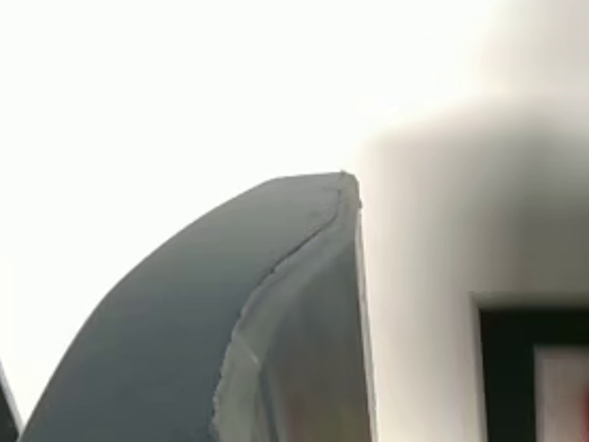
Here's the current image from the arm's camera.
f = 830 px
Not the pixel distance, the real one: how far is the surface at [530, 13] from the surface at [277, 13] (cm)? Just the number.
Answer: 6.6
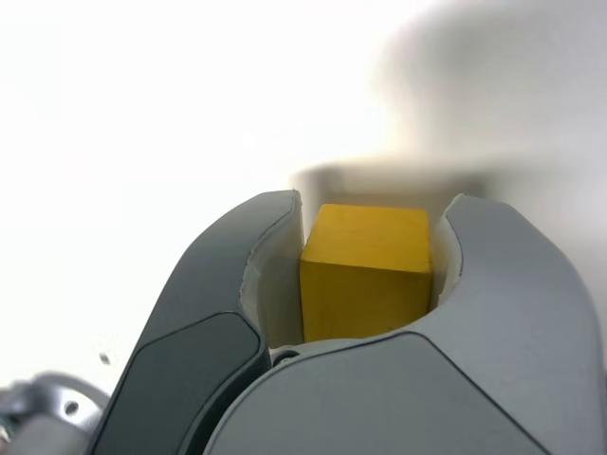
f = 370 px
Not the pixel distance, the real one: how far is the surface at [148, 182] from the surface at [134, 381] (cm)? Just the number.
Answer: 14.9
